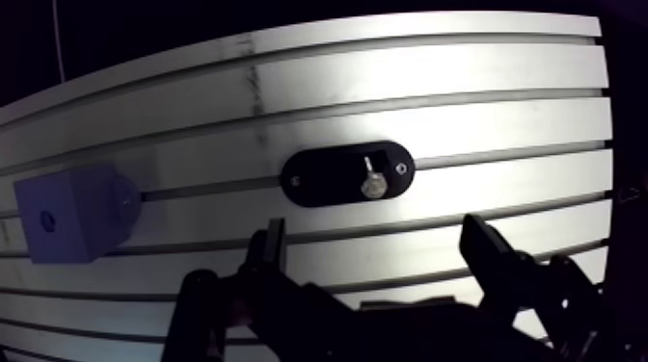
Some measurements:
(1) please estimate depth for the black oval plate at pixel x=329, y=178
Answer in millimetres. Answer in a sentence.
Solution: Relative to the camera, the black oval plate at pixel x=329, y=178 sits at a depth of 275 mm.
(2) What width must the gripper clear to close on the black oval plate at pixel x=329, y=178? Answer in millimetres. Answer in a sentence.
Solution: The width across the black oval plate at pixel x=329, y=178 works out to 44 mm.
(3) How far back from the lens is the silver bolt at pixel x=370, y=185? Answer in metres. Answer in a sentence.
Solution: From the lens, the silver bolt at pixel x=370, y=185 is about 0.240 m away.
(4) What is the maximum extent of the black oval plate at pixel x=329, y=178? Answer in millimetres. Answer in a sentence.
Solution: End to end, the black oval plate at pixel x=329, y=178 spans about 106 mm.
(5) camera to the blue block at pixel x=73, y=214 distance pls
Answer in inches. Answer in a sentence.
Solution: From where the picture was taken, the blue block at pixel x=73, y=214 is about 9.6 in away.
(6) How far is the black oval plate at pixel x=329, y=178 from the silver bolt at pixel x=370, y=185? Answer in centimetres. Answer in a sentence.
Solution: The silver bolt at pixel x=370, y=185 lies at a distance from the black oval plate at pixel x=329, y=178 of about 4.4 cm.
